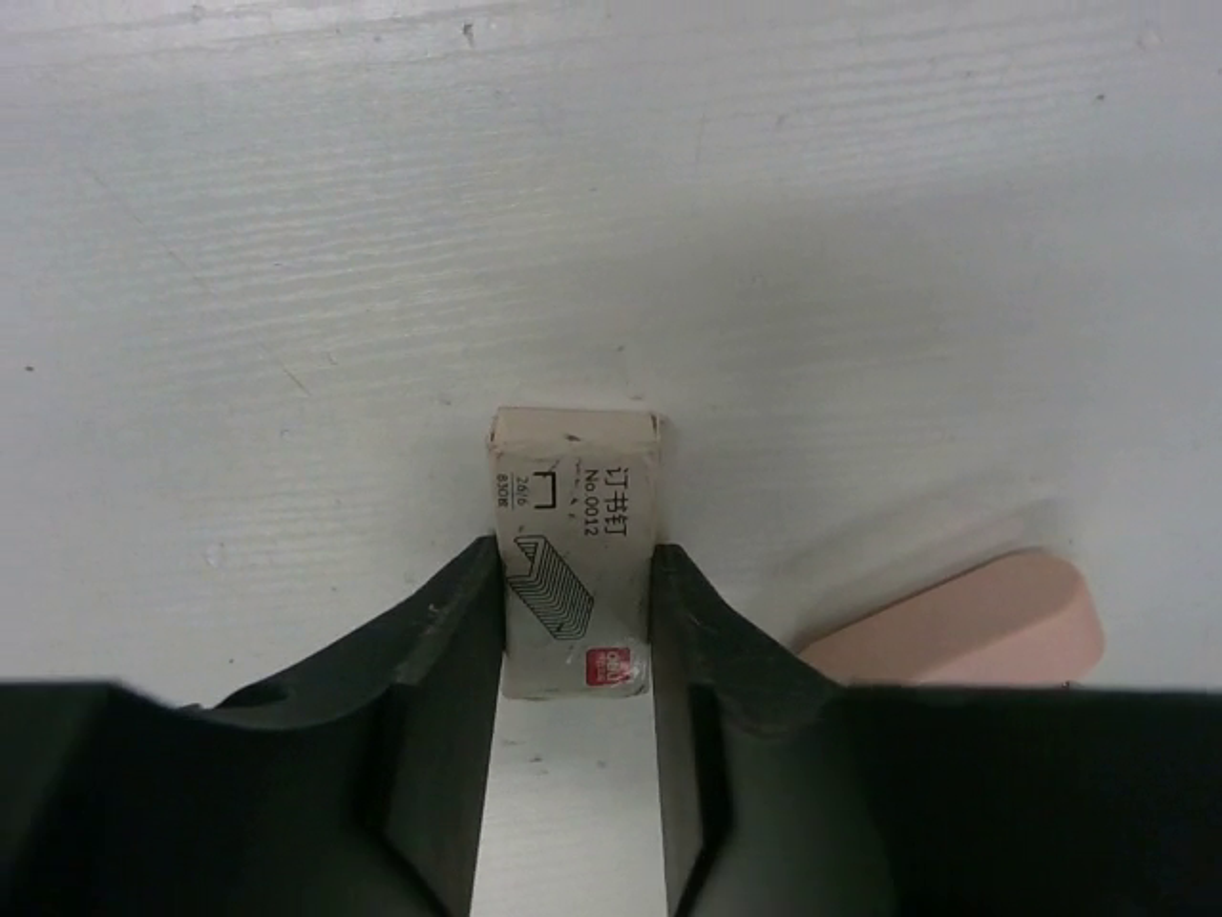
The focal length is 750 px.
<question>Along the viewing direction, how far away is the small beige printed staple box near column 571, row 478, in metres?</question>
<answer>Around 0.127 m</answer>
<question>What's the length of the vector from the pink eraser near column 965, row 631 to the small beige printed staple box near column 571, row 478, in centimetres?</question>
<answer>Around 8.0 cm</answer>
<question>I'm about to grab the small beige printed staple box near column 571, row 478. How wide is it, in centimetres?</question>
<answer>Around 2.7 cm</answer>
